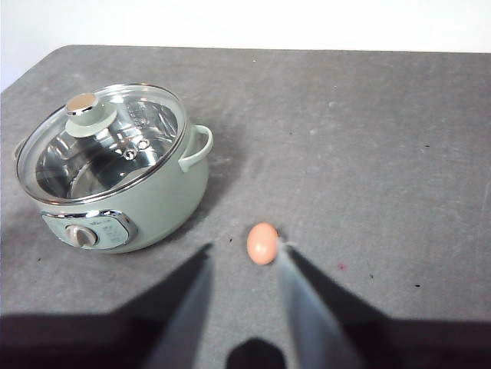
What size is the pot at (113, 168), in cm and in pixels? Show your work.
True size ≈ 24.1 cm
Edges: (53, 232), (181, 103)
Apparent size = √((181 - 53)² + (232 - 103)²) = 182 px
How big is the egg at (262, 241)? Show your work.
True size ≈ 5.5 cm
Edges: (260, 263), (264, 222)
Apparent size = √((264 - 260)² + (263 - 222)²) = 41 px
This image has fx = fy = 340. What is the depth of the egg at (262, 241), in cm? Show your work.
Distance from the camera = focal length · true size / apparent size = 340 · 5.5 / 41 = 45.6 cm
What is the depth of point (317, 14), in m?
0.72
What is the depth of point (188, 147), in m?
0.46
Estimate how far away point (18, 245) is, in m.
0.55
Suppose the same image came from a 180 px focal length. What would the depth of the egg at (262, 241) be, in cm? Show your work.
Distance from the camera = focal length · true size / apparent size = 180 · 5.5 / 41 = 24.1 cm
